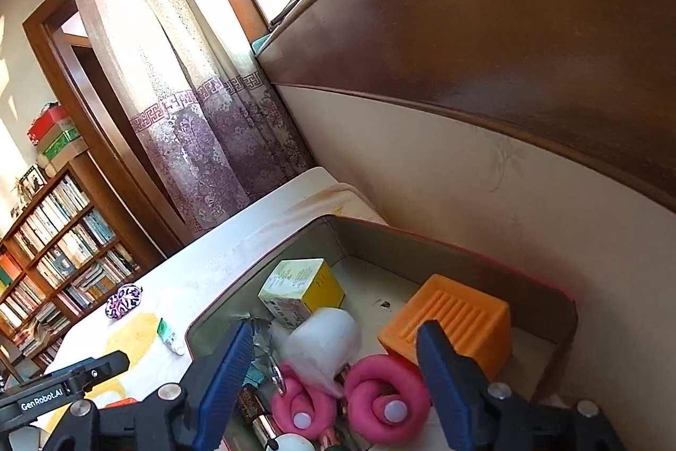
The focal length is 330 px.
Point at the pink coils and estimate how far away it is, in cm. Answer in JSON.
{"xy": [383, 398], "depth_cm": 15.7}
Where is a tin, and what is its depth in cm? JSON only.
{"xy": [444, 250], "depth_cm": 21.0}
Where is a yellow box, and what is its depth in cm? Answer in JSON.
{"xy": [299, 286], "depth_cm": 25.8}
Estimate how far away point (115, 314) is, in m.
0.515
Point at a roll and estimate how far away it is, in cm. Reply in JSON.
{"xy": [326, 336], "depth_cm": 20.3}
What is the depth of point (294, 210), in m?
0.498
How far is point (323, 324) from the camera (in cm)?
21.0
